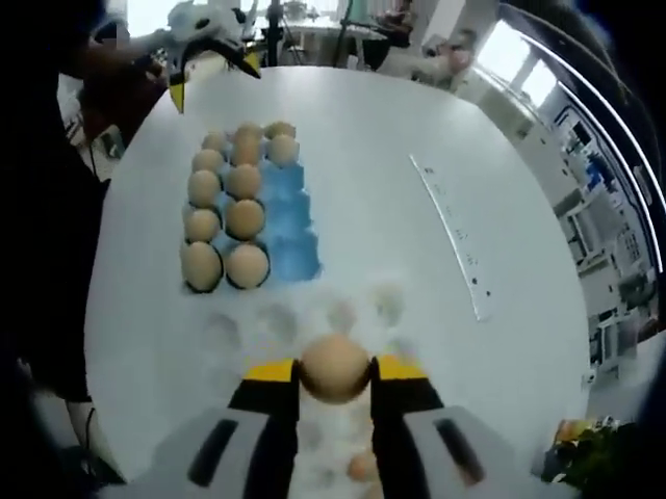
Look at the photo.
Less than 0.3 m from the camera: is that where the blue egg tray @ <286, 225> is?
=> Yes.
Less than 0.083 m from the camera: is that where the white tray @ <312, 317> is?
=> No.
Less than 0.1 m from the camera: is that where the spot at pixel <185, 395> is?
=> No.
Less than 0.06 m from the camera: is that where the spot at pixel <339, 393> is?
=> No.
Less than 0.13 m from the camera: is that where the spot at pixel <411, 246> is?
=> No.
